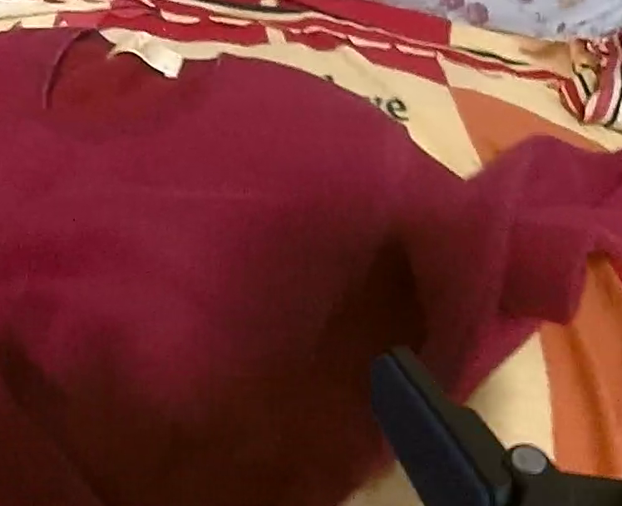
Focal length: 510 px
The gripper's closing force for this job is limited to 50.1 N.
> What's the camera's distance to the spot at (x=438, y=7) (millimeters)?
Along the camera's viewing axis, the spot at (x=438, y=7) is 377 mm out.
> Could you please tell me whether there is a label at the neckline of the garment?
Yes, there is a pale label at the neckline.
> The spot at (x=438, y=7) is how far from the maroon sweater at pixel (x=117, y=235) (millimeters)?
In the real scene, the maroon sweater at pixel (x=117, y=235) and the spot at (x=438, y=7) are separated by 327 mm, point to point.
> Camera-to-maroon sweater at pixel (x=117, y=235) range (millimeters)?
The distance between the camera and the maroon sweater at pixel (x=117, y=235) comes out to 186 mm.
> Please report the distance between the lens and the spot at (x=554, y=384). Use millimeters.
The distance between the camera and the spot at (x=554, y=384) comes out to 199 mm.
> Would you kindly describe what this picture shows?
A maroon sweater lies spread over a cream, orange and red patterned cloth, with a dark gripper finger reaching in from the lower right.
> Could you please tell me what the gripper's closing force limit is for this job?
The gripper's closing force limit is 50.1 N.
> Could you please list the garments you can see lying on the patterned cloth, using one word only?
Sweater
